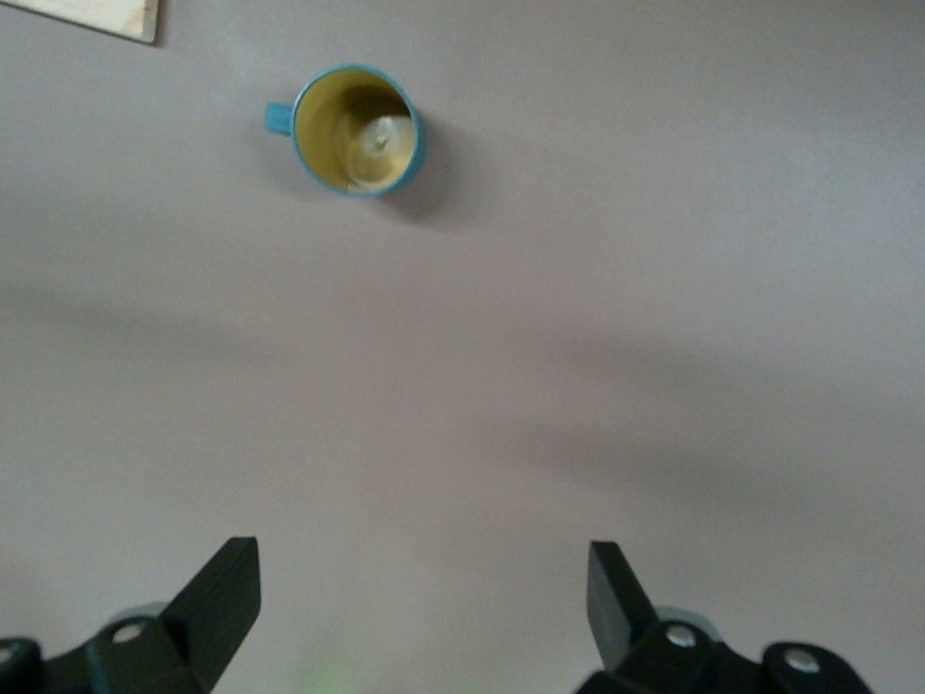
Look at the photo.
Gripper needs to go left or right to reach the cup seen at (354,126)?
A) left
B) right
A) left
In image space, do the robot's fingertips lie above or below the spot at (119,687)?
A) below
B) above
B) above
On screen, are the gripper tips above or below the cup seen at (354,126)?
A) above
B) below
B) below
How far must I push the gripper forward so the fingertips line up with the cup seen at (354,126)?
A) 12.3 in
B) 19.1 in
A) 12.3 in
